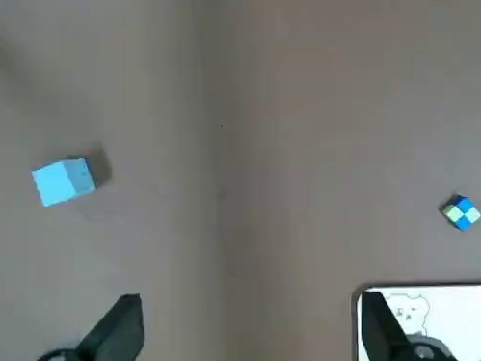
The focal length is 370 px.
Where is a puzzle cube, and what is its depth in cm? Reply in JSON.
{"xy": [460, 210], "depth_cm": 60.0}
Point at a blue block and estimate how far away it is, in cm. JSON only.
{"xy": [64, 180], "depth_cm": 59.9}
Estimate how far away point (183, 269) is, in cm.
65.5
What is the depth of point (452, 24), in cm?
60.1
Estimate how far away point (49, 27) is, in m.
0.646
